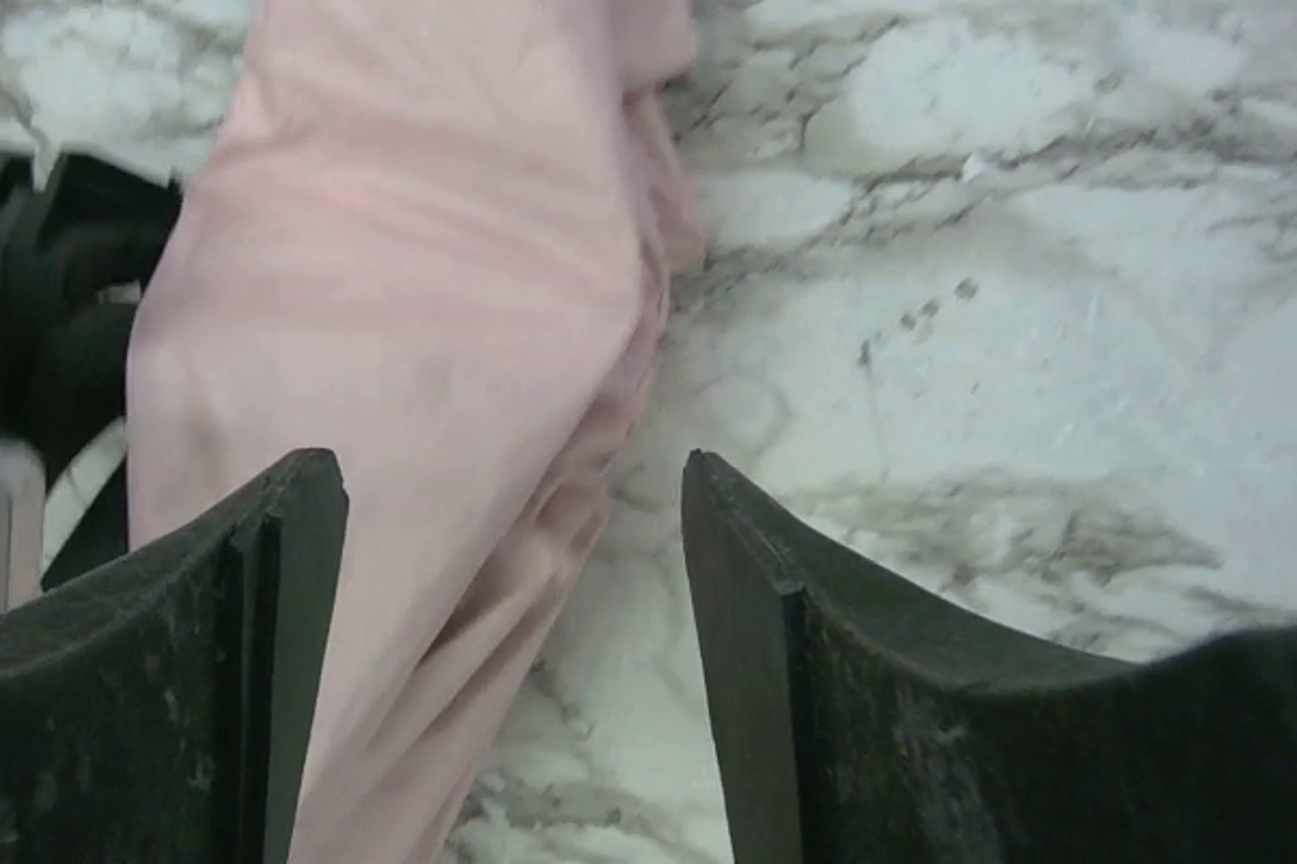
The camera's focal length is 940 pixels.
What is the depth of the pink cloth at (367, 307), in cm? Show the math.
Real size ≈ 14.2 cm
Endpoints: (173, 239), (640, 402)
Size in pixels = sqrt((640 - 173)^2 + (402 - 239)^2) = 495 px
Distance = focal length * real size / size in pixels = 940 * 14.2 / 495 = 27.0 cm
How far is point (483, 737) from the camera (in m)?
0.276
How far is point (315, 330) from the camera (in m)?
0.250
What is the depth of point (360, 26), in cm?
24.3
